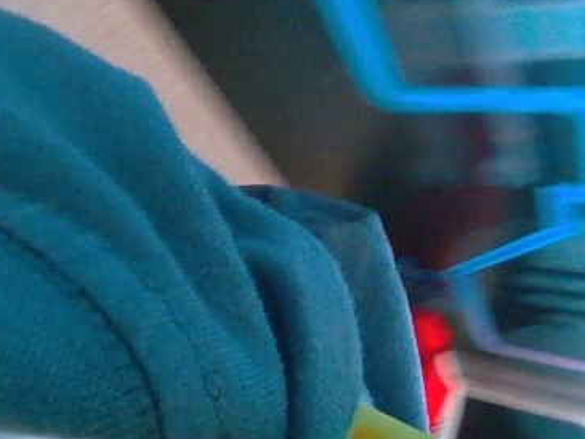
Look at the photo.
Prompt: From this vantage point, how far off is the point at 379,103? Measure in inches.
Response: roughly 17.0 inches

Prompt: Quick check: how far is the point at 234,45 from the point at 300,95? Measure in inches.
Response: roughly 2.4 inches

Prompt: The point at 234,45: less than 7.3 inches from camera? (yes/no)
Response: no

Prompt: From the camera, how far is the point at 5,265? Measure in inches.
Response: roughly 2.6 inches

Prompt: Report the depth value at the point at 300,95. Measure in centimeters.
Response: roughly 45.4 centimeters

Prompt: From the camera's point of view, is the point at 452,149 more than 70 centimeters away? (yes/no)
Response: no

